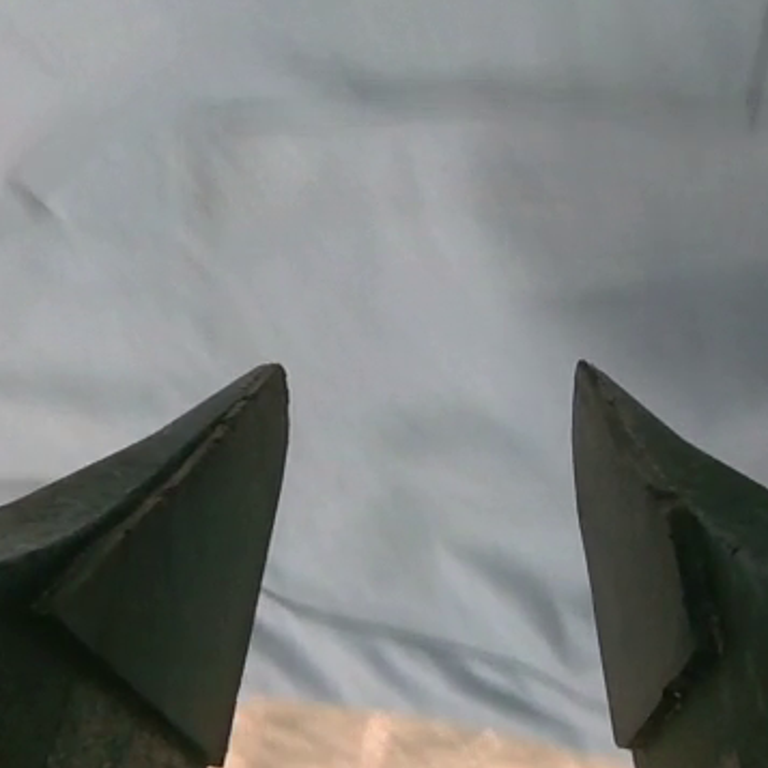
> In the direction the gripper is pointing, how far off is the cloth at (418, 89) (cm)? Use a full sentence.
Only counting the approach direction, the cloth at (418, 89) is forward of the fingertip plane by 11.2 centimeters.
